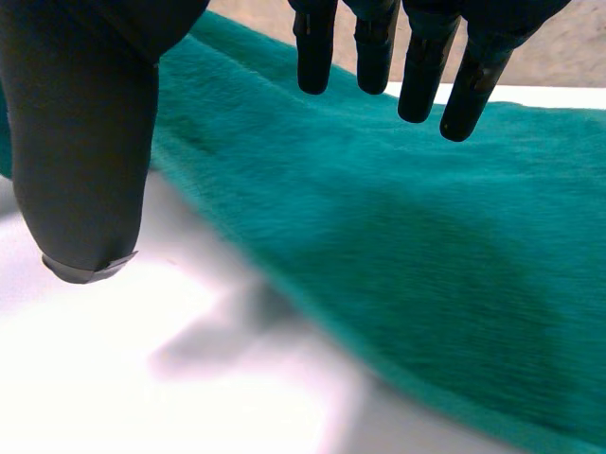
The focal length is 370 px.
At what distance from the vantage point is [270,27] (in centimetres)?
78.2

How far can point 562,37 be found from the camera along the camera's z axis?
0.527 metres

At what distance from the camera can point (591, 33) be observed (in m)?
0.509

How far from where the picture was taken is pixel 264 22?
0.782 metres

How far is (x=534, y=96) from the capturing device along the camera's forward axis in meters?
0.506

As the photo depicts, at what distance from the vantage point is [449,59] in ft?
2.028

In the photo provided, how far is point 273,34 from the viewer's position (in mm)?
788

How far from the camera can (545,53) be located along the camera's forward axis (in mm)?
544

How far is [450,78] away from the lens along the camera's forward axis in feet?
2.062

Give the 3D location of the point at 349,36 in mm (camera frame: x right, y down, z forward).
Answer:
(94, -352, 696)
